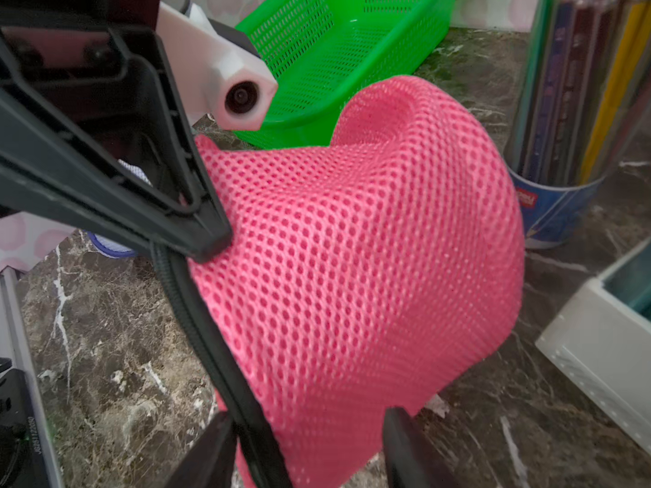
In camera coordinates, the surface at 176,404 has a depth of 0.271 meters.
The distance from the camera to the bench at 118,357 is 0.316 meters.
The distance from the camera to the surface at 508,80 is 0.387 meters.
